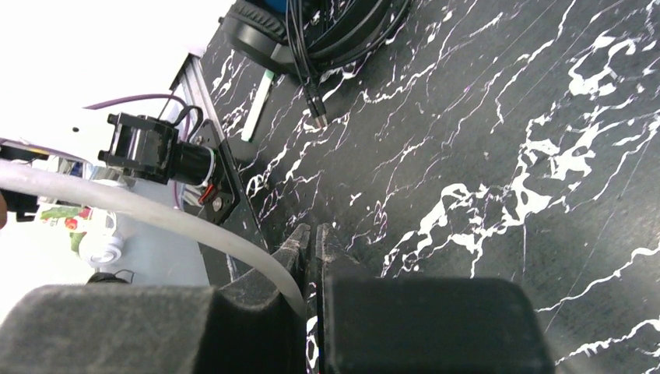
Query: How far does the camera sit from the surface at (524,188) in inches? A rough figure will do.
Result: 9
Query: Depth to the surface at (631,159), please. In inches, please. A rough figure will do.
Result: 8
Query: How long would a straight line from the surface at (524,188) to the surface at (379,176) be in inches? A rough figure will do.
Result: 5
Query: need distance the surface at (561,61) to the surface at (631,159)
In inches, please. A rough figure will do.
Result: 3
